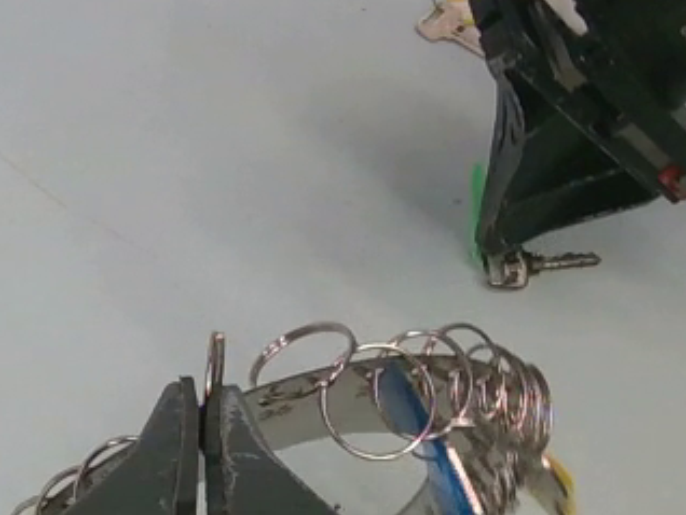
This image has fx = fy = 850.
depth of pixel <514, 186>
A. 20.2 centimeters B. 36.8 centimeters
B
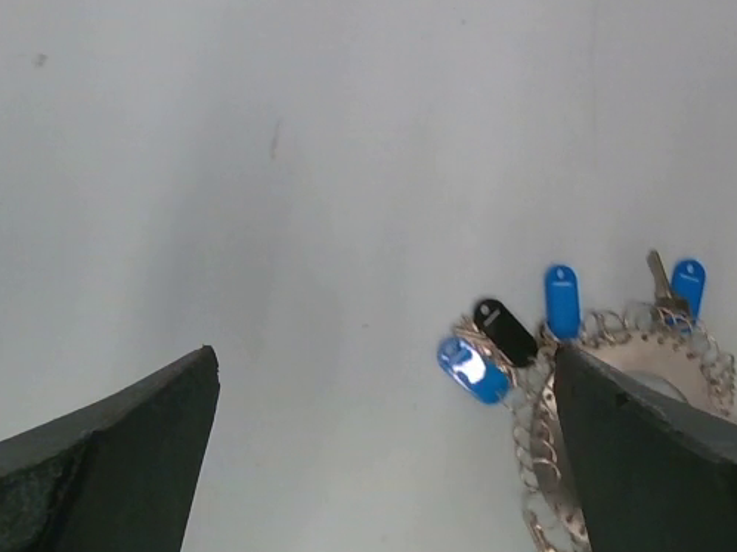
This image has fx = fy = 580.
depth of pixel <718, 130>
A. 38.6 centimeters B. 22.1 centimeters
A
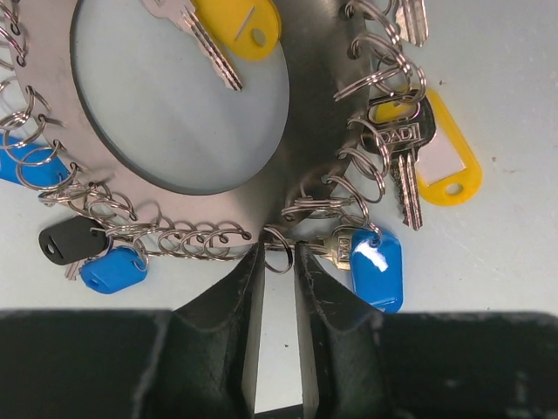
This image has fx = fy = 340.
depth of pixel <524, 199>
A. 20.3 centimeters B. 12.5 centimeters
B
